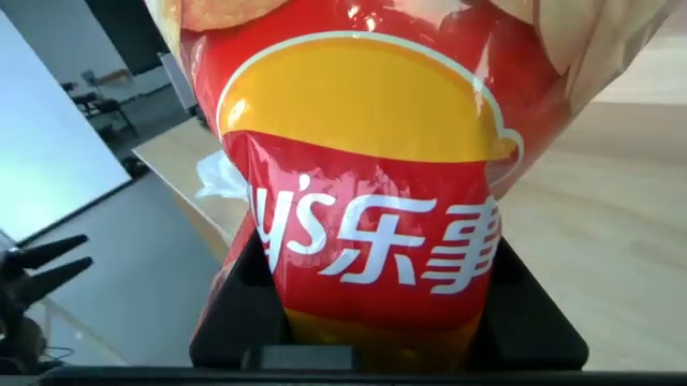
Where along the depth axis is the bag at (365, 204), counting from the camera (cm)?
6.3 centimetres
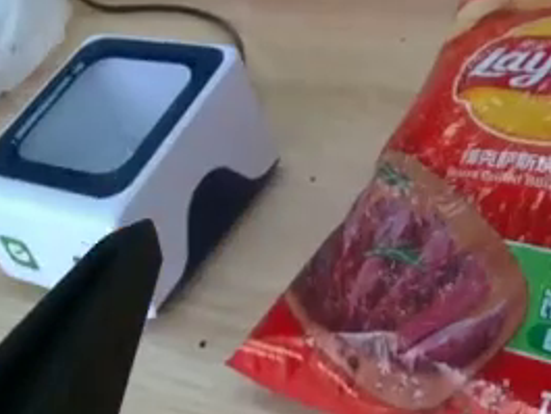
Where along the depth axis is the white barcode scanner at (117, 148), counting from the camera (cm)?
30.0 centimetres
